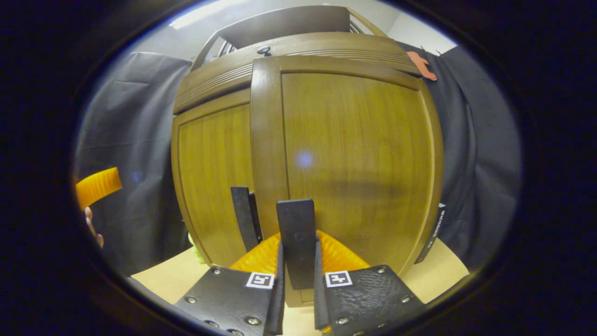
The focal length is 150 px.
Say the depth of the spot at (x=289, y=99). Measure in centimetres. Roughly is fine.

16 cm

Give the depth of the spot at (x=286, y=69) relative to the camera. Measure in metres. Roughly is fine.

0.15 m

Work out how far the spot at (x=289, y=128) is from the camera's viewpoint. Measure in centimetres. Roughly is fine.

16 cm

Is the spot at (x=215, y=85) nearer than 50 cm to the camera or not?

yes

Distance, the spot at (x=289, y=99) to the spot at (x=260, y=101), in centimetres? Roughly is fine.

4 cm

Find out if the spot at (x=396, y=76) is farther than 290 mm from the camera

no

